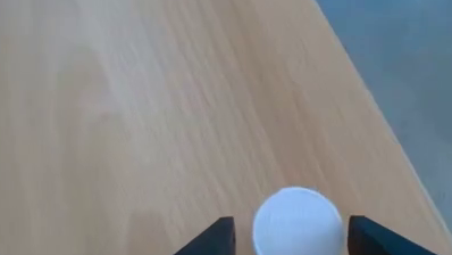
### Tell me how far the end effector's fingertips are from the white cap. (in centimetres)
0.7

